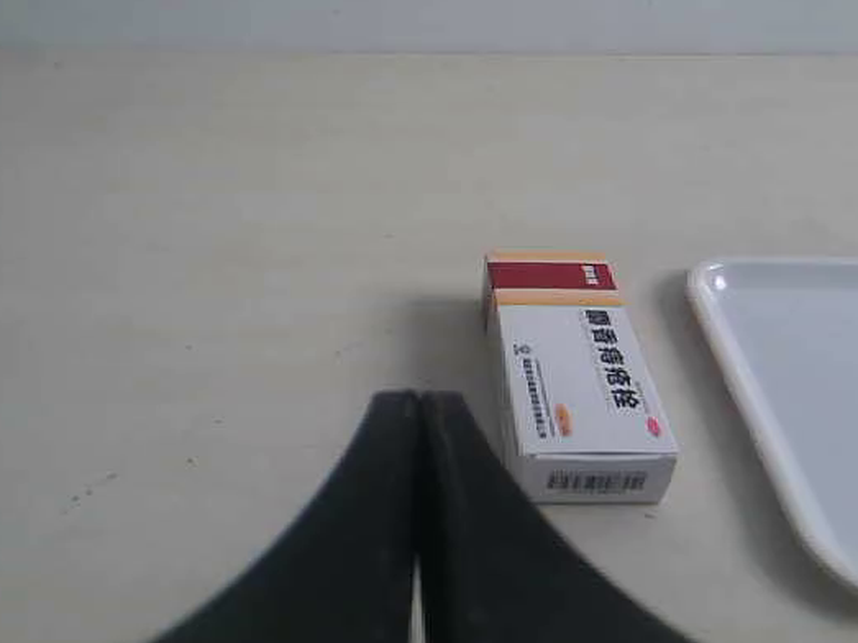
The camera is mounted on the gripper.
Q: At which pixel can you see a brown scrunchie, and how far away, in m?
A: I don't see a brown scrunchie.
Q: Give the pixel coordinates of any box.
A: (x=579, y=379)
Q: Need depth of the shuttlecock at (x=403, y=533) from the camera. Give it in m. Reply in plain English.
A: I can't spot any shuttlecock.
